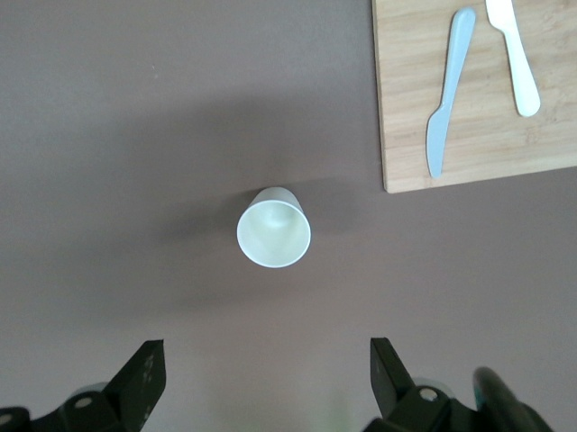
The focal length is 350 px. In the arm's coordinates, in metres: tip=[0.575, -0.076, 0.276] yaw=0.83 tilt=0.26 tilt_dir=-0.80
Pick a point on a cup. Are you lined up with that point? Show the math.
Cup: pixel (273, 229)
Where the gripper would land: (280, 200)
Error right in the picture ≈ -0.011 m
Error up in the picture ≈ -0.059 m
Picture right, in the arm's axes = (cos(yaw), sin(yaw)) = (cos(0.83), sin(0.83)) = (0.675, 0.738)
Picture up, in the arm's axes = (-sin(yaw), cos(yaw)) = (-0.738, 0.675)
Move = error right × picture right + error up × picture up = -0.011 × (0.675, 0.738) + (-0.059) × (-0.738, 0.675) = (0.036, -0.048) m
New position = tip + move = (0.575, -0.076) + (0.036, -0.048) = (0.611, -0.124) m
Length of the move = √(0.036² + (-0.048)²) = 0.060 m
Lined up (within 0.02 m)? 0.060 ≥ 0.02, so no
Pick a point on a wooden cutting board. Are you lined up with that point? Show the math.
Wooden cutting board: pixel (493, 143)
Where the gripper would land: (280, 200)
Error right in the picture ≈ 0.243 m
Error up in the picture ≈ 0.046 m
Picture right, in the arm's axes = (cos(yaw), sin(yaw)) = (cos(0.83), sin(0.83)) = (0.675, 0.738)
Picture up, in the arm's axes = (-sin(yaw), cos(yaw)) = (-0.738, 0.675)
Move = error right × picture right + error up × picture up = 0.243 × (0.675, 0.738) + 0.046 × (-0.738, 0.675) = (0.130, 0.210) m
New position = tip + move = (0.575, -0.076) + (0.130, 0.210) = (0.705, 0.134) m
Length of the move = √(0.130² + 0.210²) = 0.247 m
Lined up (within 0.02 m)? 0.247 ≥ 0.02, so no
